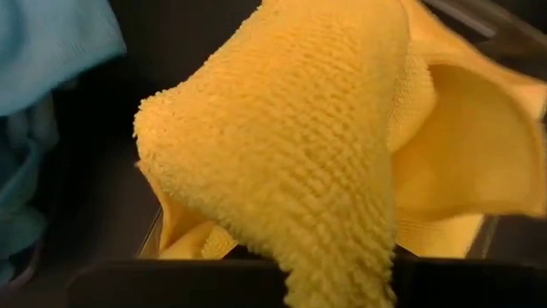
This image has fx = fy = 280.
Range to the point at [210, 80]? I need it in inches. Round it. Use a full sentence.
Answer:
The point at [210, 80] appears at a camera distance of 3 inches.
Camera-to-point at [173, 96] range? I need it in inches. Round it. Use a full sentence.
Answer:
Looking through the camera, the point at [173, 96] is about 3 inches away.
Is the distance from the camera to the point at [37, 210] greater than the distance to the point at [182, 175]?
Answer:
Yes
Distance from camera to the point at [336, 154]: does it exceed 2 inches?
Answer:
Yes
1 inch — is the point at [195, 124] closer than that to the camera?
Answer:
No
